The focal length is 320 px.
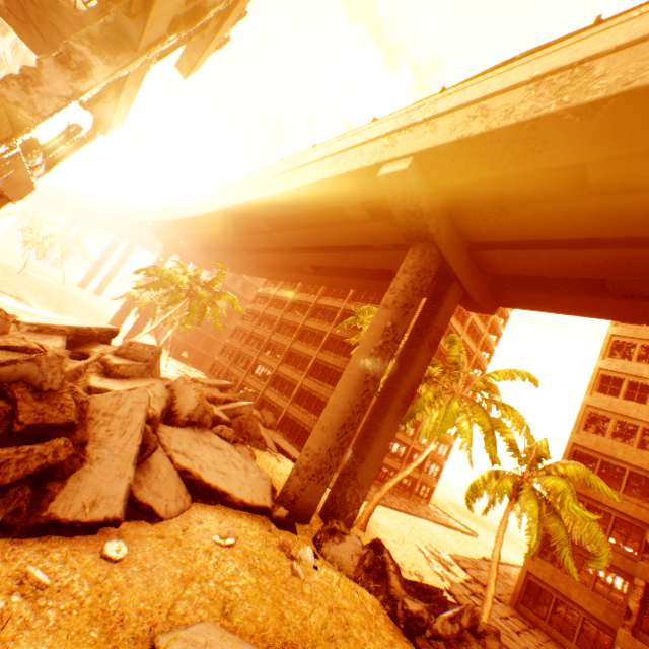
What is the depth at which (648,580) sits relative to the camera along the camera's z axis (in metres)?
14.8

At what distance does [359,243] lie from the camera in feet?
72.3

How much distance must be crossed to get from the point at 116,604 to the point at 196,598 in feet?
4.80

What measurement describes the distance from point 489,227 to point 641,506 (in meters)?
19.9

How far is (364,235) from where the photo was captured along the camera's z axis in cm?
2077

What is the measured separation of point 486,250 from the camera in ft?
53.1

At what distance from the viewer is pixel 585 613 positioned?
1883cm

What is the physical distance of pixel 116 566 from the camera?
20.6 ft

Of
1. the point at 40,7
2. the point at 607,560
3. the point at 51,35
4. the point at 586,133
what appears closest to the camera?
the point at 40,7

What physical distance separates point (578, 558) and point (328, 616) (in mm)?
36076

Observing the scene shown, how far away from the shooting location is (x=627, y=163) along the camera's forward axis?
980cm

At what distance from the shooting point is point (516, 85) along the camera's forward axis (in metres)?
10.5

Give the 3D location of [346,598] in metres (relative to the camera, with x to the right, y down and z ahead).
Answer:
(0.59, 7.36, 8.71)

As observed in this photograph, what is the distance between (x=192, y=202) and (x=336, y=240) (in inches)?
916

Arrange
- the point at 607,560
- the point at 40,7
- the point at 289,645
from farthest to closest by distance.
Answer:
the point at 607,560
the point at 40,7
the point at 289,645

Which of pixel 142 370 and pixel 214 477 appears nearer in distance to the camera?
pixel 214 477

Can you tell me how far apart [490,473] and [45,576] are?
48.5ft

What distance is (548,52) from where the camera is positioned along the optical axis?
407 inches

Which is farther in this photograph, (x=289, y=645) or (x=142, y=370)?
(x=142, y=370)

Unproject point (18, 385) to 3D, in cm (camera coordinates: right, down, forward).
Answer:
(-625, 125, 663)

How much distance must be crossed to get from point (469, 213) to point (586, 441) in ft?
63.5

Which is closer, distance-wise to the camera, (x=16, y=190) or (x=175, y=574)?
(x=175, y=574)

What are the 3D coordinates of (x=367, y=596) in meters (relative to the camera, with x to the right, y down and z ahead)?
(1.23, 7.78, 9.27)
